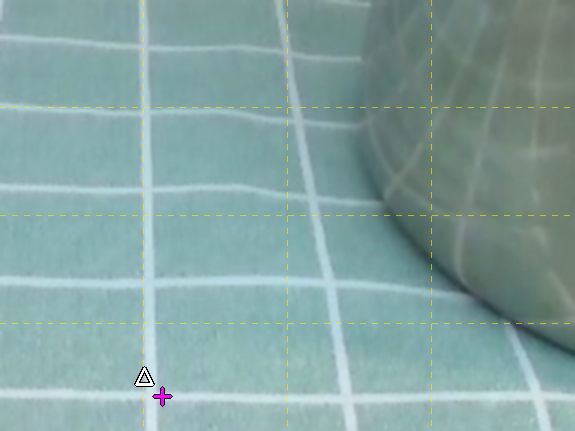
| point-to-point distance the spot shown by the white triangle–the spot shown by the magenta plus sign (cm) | 0.8 |
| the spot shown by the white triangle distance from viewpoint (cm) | 33.9 |
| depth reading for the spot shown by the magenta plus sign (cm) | 33.4 |
